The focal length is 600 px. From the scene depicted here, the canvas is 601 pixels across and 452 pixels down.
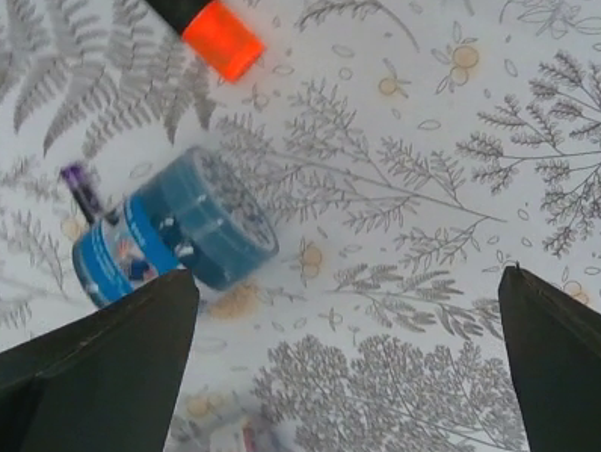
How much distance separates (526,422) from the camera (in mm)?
126

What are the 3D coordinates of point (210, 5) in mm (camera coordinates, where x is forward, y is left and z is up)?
(284, 43, 106)

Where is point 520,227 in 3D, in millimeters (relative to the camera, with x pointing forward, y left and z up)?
(307, -117, -1)

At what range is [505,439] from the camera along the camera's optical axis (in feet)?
1.079

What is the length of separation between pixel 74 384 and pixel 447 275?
0.252 metres

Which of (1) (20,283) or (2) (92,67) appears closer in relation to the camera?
(2) (92,67)

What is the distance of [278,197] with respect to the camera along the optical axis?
314 millimetres

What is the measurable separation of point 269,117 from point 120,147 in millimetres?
79

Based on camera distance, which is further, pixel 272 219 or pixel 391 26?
pixel 272 219

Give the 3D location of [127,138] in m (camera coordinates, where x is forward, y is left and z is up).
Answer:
(0.314, 0.089, 0.046)

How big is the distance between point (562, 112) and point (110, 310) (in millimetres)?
260

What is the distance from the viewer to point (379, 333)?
12.73 inches

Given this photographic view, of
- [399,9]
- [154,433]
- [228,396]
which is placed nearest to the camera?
[154,433]

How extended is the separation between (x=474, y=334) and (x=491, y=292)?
2.5 cm

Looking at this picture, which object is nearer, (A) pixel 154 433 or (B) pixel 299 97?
(A) pixel 154 433

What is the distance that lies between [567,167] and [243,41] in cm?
17.8

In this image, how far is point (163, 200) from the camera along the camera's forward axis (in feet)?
0.853

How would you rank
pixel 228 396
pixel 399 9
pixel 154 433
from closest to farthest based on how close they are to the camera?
pixel 154 433, pixel 399 9, pixel 228 396

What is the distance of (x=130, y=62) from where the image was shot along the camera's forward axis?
0.307 metres

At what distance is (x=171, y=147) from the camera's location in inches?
12.35

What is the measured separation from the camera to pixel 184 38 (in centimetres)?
29.1

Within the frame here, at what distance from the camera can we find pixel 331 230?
31.5 cm

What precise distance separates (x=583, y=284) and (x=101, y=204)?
26.1cm
